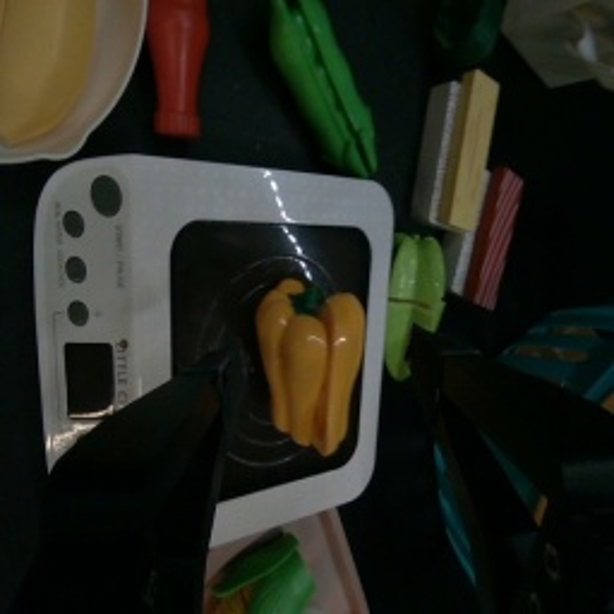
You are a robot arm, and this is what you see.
[request] Compute the depth of the spot at pixel <466, 173> in camera coordinates. Measure in meters.
[reply] ~0.248 meters
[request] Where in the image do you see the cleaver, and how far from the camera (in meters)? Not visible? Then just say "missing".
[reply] missing
[request] Check whether the camera can see a white scale. Write 1 for yes and 0 for no.
[reply] 1
[request] Where in the image do you see a yellow bell pepper, and how far from the camera (in meters)? Not visible? Then just say "missing".
[reply] <312, 363>, 0.171 meters
[request] The spot at pixel <233, 154> is how far from the camera (meters)?
[reply] ~0.203 meters
